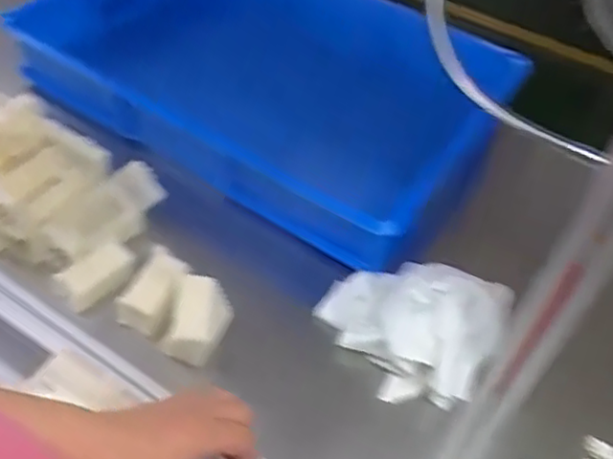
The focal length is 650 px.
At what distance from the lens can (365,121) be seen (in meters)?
1.098

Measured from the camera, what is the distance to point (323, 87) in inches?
44.31

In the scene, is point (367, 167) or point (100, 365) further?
point (367, 167)

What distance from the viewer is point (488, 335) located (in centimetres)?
67.9

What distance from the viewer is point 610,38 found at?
46.04 inches

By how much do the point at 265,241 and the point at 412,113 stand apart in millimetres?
371

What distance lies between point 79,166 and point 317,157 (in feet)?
1.685

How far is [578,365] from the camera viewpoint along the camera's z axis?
0.766m

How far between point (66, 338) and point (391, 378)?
1.055 ft

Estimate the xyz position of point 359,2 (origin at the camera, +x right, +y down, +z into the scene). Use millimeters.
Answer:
(81, -348, 996)

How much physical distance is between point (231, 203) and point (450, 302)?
0.305m

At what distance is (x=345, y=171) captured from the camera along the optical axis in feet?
3.779

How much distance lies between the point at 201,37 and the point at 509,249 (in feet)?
2.241

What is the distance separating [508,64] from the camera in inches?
36.42

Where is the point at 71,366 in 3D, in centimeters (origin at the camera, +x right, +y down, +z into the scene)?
(-18.1, 10.6, 50.3)

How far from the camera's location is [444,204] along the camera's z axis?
1051 millimetres

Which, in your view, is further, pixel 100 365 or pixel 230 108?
pixel 230 108

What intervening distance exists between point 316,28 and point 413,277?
0.549 metres

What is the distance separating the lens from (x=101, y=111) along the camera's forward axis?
0.835 m

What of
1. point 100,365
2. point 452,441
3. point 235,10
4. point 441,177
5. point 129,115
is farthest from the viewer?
point 235,10

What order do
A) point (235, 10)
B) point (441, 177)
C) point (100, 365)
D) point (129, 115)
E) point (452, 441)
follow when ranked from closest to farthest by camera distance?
point (100, 365) < point (452, 441) < point (129, 115) < point (441, 177) < point (235, 10)

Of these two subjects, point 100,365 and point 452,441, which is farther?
point 452,441

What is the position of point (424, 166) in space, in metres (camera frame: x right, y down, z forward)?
(0.193, -0.102, 1.064)
